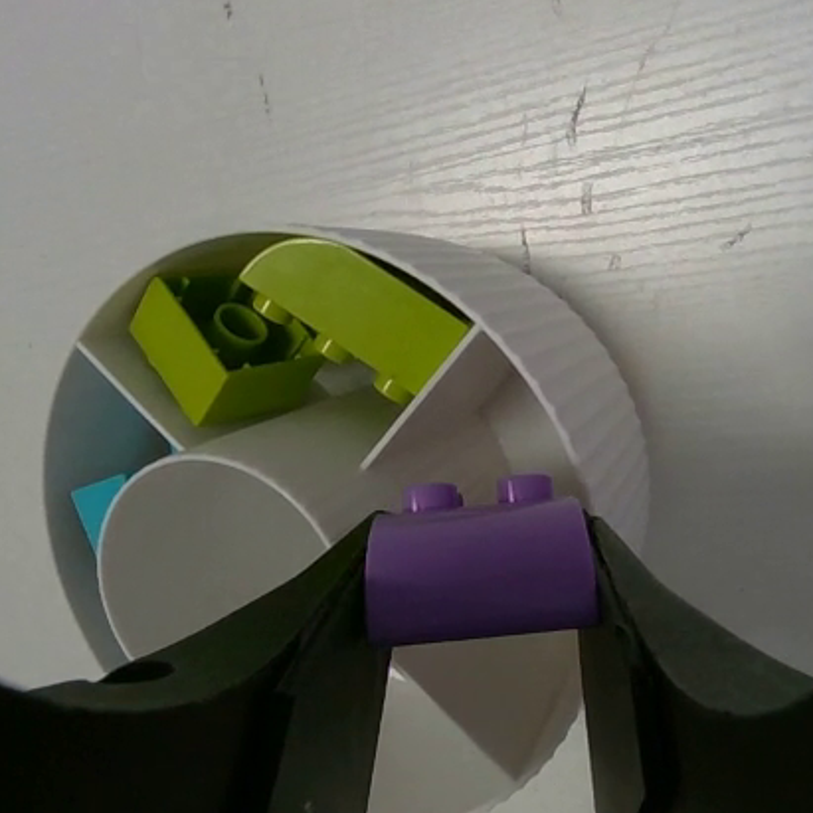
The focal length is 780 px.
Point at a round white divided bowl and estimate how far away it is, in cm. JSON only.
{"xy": [226, 509], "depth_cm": 16.8}
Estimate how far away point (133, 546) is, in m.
0.17
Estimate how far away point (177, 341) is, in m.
0.18
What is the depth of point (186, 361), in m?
0.18
